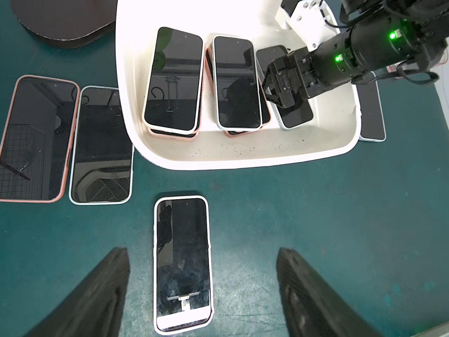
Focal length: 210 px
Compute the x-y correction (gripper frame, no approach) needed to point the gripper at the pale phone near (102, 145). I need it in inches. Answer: 5.4 in to the left, then 1.9 in down
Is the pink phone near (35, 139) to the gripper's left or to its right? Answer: left
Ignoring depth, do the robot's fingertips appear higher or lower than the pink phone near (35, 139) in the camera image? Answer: lower
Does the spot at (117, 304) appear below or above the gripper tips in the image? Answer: below
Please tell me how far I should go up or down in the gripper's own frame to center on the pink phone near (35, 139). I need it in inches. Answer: 1.3 in down
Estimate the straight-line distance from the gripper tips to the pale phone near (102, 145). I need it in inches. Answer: 9.5 in
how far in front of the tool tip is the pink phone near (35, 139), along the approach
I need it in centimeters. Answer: 18.0 cm
